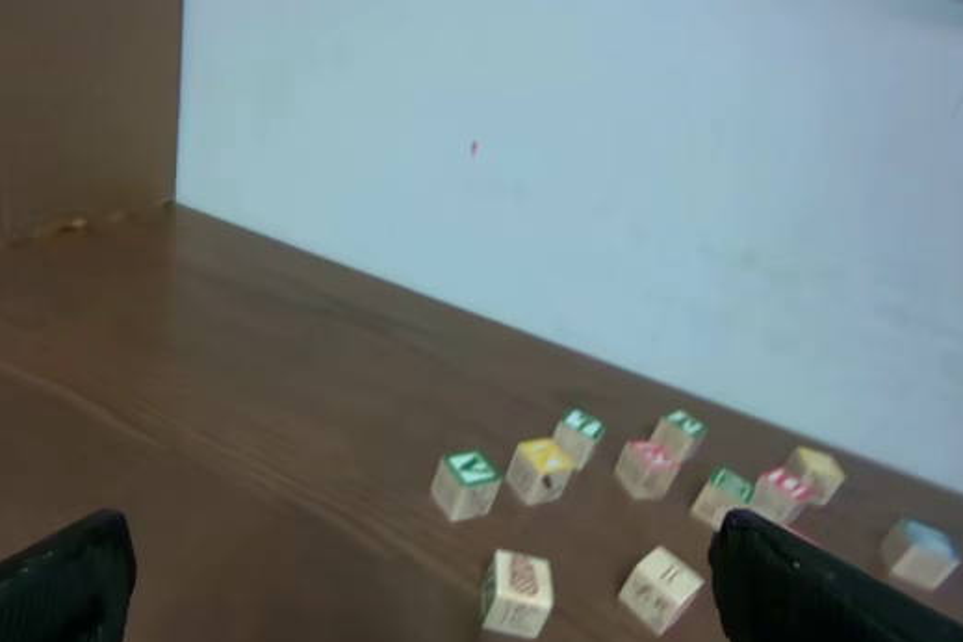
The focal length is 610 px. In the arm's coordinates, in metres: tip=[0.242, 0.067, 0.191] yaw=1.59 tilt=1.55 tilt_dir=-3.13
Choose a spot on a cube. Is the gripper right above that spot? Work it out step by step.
Cube: pixel (663, 583)
Where the gripper would land: below the image
Error right in the image ≈ 0.181 m
Error up in the image ≈ 0.164 m
Image right, in the arm's axes = (cos(yaw), sin(yaw)) = (cos(1.59), sin(1.59)) = (-0.019, 1.000)
Image up, in the arm's axes = (-sin(yaw), cos(yaw)) = (-1.000, -0.019)
Move = error right × image right + error up × image up = 0.181 × (-0.019, 1.000) + 0.164 × (-1.000, -0.019) = (-0.167, 0.178) m
New position = tip + move = (0.242, 0.067) + (-0.167, 0.178) = (0.075, 0.245) m
Distance to move = √((-0.167)² + 0.178²) = 0.244 m
Lined up (within 0.02 m)? 0.244 ≥ 0.02, so no
